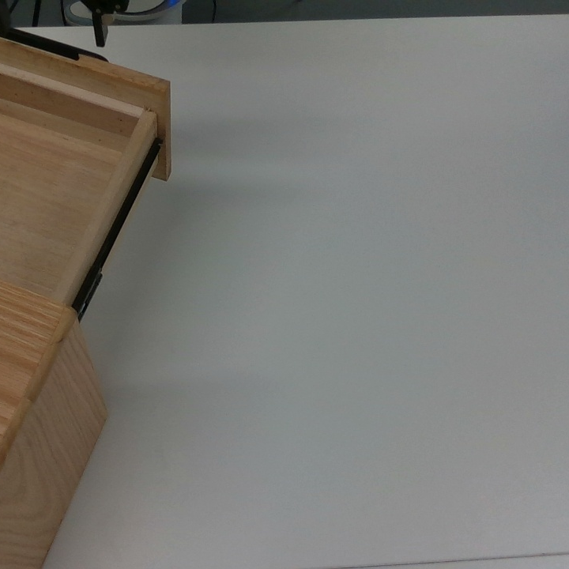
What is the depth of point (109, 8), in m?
0.62
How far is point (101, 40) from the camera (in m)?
0.65
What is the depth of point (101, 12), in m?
0.61
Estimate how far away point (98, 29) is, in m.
0.63
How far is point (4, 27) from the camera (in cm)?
65.2
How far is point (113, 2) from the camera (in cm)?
60.3
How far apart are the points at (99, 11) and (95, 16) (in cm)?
1.0
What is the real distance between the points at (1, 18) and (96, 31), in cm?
8.9
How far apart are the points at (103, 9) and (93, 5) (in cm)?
0.9
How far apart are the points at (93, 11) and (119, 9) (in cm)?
2.4
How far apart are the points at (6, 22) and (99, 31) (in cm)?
9.2
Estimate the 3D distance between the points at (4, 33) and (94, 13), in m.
0.10
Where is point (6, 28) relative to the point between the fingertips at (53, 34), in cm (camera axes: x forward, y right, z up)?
-0.3, -4.3, 0.4
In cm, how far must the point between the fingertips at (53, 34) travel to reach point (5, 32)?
4.4
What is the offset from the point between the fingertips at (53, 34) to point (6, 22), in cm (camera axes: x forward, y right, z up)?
-0.4, -4.3, 0.9
